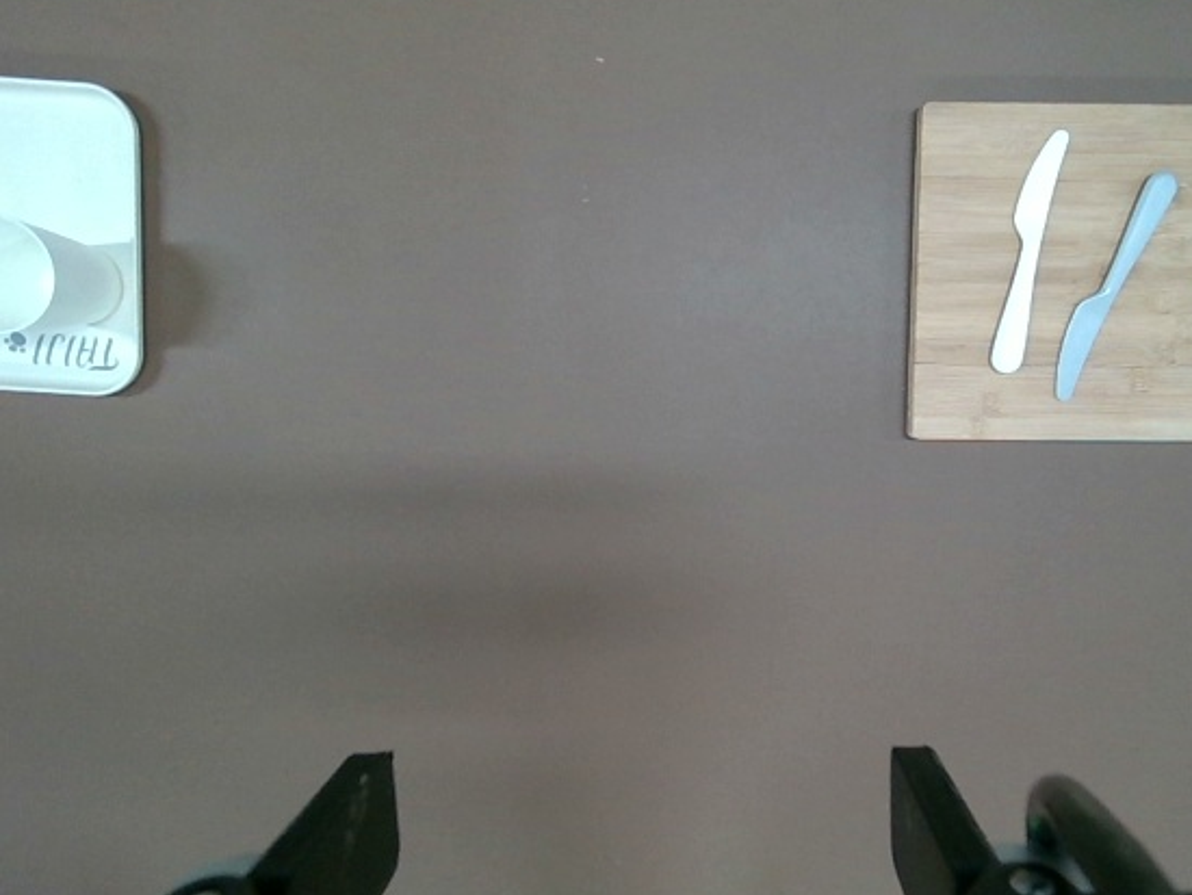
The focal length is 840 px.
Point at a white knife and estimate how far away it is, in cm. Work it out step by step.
Location: (1037, 191)
Endpoints: (1001, 370), (1049, 137)
Size in the image = √((1049 - 1001)² + (370 - 137)²) = 238 px
Physical size ≈ 16.6 cm
Depth = focal length · physical size / size in the image = 840 · 16.6 / 238 = 58.6 cm
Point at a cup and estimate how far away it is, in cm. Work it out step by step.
Location: (59, 284)
Endpoints: (60, 237), (60, 328)
Size in the image = 328 - 237 = 91 px
Physical size ≈ 6.0 cm
Depth = focal length · physical size / size in the image = 840 · 6.0 / 91 = 55.4 cm
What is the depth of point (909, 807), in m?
0.133
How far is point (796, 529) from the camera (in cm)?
63.5
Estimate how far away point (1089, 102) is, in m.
0.598
